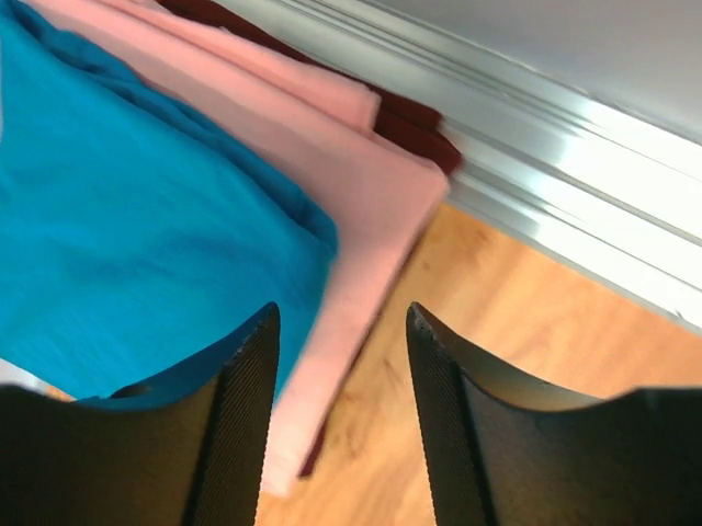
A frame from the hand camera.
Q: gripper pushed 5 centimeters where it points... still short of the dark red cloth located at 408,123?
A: yes
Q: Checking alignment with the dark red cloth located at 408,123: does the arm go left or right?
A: right
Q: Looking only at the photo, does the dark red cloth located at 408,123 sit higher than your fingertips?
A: yes
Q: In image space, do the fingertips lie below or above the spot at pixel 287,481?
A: above
